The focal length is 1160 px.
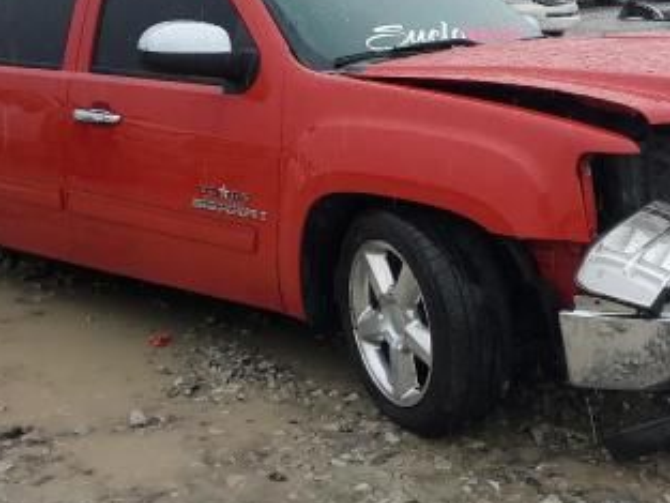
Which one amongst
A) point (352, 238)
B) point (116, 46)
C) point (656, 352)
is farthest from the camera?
point (116, 46)

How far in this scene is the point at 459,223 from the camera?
3790 millimetres

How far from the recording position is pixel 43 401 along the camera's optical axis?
457cm

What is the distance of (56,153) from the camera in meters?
5.03

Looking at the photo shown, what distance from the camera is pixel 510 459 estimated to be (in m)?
3.86

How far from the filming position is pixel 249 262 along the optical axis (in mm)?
4377

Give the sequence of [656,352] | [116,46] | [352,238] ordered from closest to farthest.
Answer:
[656,352] → [352,238] → [116,46]

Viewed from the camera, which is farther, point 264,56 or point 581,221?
point 264,56

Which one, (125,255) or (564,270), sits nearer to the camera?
(564,270)

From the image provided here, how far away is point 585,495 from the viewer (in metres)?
3.62

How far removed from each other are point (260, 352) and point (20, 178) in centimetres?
137

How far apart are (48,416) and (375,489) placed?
1.40 meters

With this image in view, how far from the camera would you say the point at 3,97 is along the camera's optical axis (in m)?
5.27

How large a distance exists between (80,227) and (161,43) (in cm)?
125

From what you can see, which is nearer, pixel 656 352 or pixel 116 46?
pixel 656 352

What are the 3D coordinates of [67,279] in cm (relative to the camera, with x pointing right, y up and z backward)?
(-140, -14, -617)

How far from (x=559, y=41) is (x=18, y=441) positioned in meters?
2.51

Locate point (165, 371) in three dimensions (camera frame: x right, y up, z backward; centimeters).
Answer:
(-69, -48, -479)

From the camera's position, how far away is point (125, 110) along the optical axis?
4.68 meters

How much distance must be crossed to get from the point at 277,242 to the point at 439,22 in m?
1.22

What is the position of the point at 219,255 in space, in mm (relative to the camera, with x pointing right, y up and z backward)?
(-442, -14, -4485)

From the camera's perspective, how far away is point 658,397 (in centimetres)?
416

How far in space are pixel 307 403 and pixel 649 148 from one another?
1.61 meters
